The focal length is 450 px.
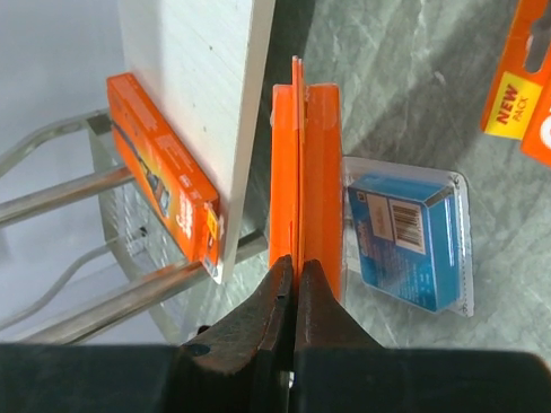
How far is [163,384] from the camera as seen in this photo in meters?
0.033

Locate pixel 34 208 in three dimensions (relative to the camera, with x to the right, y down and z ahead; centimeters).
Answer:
(-25.4, 0.2, 49.1)

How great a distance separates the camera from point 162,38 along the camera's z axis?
36.4cm

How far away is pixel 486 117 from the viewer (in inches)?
7.70

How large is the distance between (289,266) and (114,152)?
1.869ft

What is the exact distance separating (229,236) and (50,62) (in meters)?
0.404

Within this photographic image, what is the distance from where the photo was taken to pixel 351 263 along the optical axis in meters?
0.378

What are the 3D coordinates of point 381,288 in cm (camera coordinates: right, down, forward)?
(7.7, 6.0, 31.9)

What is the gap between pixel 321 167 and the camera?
0.146 m

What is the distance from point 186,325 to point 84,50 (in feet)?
1.694

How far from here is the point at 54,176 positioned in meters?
0.775

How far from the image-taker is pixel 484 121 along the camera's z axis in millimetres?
197

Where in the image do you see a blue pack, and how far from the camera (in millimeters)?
[407, 239], 278 millimeters

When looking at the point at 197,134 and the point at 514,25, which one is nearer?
the point at 514,25

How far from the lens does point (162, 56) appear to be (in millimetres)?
378

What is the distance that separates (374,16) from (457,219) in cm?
13.2

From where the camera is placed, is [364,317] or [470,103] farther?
[364,317]
